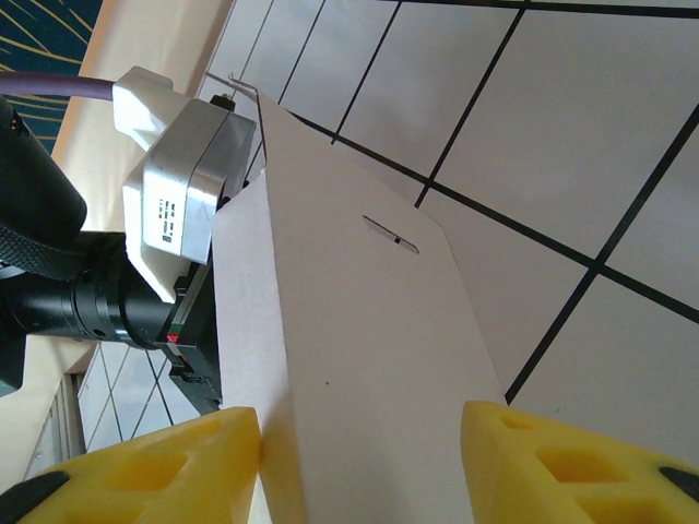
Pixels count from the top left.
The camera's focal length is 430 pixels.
depth at point (106, 478) - 0.063 m
point (533, 228) distance from lens - 0.192 m
estimated depth of point (661, 104) - 0.165 m
deeper of point (205, 471) and point (81, 431) - point (81, 431)
closest to lens, point (61, 373) or point (585, 409) - point (585, 409)
